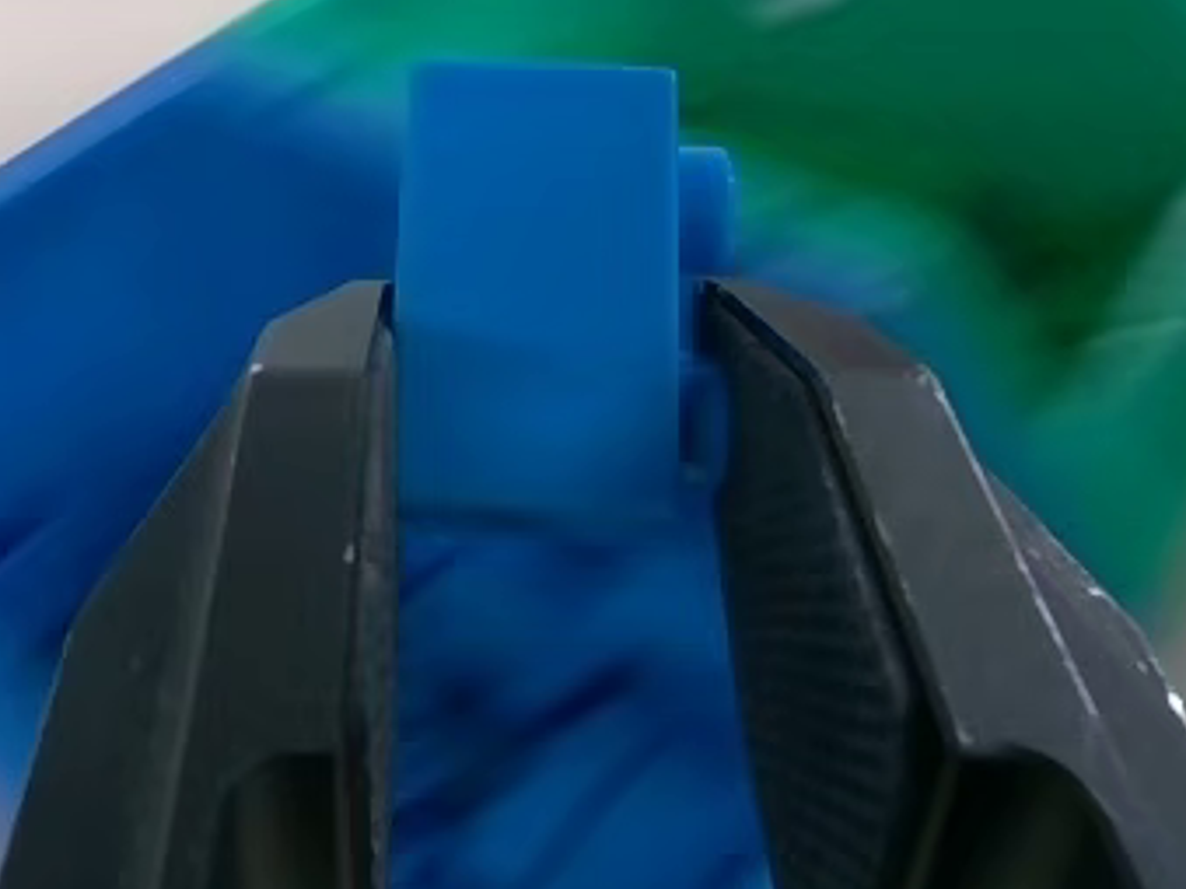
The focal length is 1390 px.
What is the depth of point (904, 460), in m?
0.070
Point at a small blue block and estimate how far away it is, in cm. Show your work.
Pixel: (547, 285)
Endpoints: (540, 64), (540, 509)
Span in pixels = 509 - 64 = 445 px
Actual span ~ 3.0 cm
Distance = focal length * actual span / span in pixels = 1390 * 3.0 / 445 = 9.4 cm
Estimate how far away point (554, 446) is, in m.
0.090
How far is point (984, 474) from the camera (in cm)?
6.9
